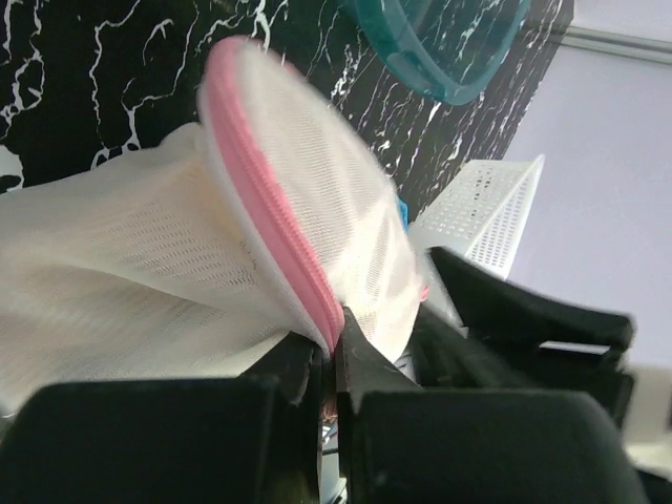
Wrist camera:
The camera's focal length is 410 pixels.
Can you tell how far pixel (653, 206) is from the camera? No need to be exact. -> ~73 cm
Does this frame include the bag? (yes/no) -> yes
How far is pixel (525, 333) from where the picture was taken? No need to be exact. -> ~26 cm
